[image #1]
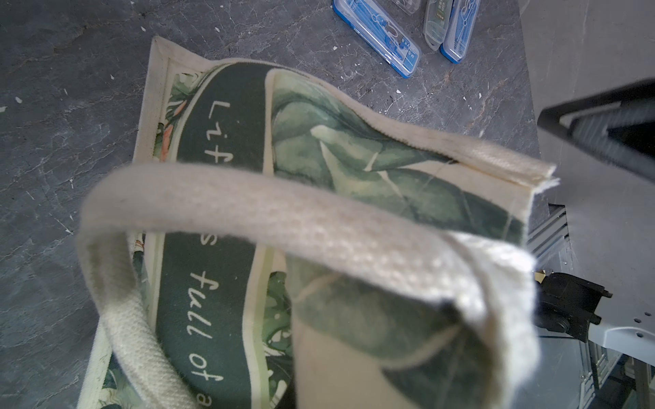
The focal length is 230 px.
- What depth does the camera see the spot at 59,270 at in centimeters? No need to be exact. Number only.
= 22
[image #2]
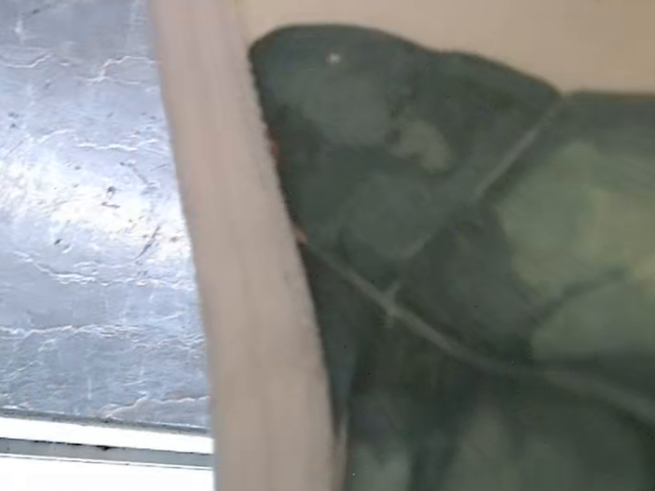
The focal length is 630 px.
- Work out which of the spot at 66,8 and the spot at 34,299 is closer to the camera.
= spot at 66,8
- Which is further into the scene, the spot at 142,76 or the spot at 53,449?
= spot at 53,449
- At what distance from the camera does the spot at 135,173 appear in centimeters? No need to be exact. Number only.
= 25
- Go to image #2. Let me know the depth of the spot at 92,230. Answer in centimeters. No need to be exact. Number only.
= 26
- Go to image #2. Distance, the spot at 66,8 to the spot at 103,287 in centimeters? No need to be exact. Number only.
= 11
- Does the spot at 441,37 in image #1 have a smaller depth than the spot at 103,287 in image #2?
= No
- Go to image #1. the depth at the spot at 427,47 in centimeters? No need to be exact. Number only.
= 40
